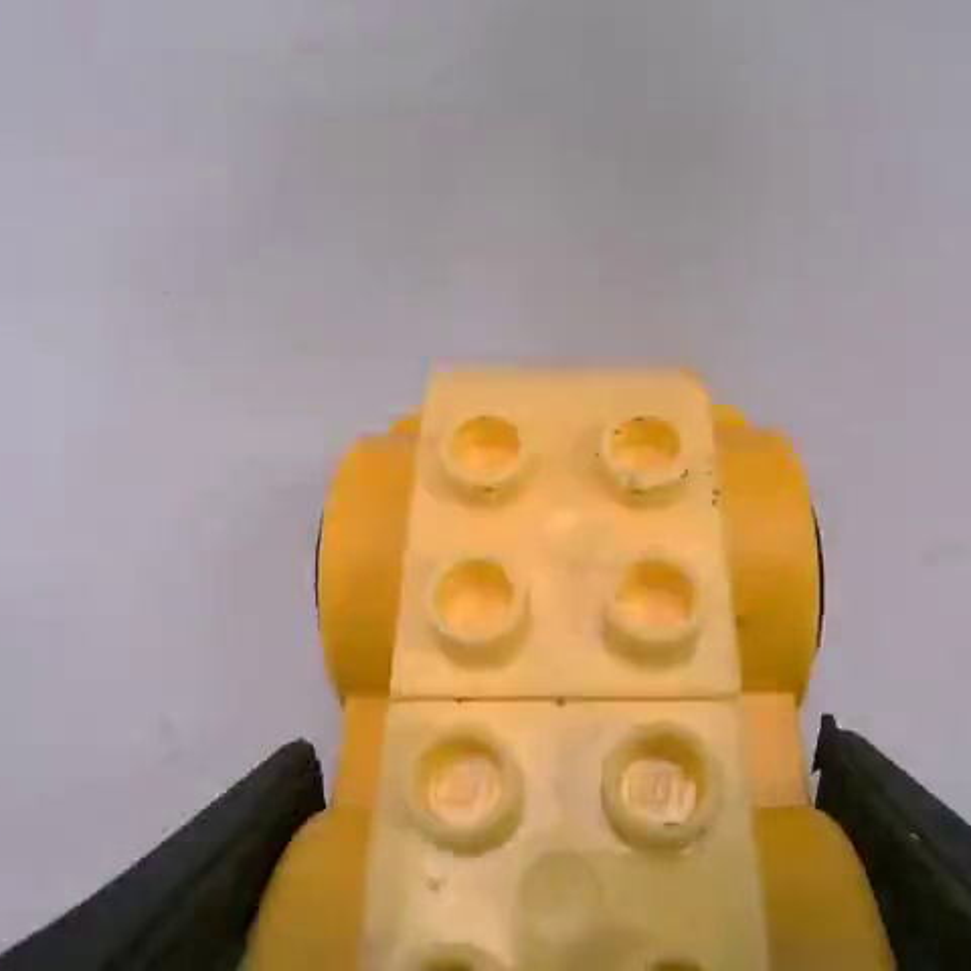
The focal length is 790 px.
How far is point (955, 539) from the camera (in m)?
0.13
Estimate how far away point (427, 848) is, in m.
0.07
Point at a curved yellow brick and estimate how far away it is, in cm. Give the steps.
Pixel: (363, 526)
Endpoints: (344, 695), (375, 436)
Apparent size = √((375 - 344)² + (695 - 436)²) = 261 px
True size ≈ 3.1 cm
Depth = focal length × true size / apparent size = 790 × 3.1 / 261 = 9.4 cm
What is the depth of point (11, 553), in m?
0.14
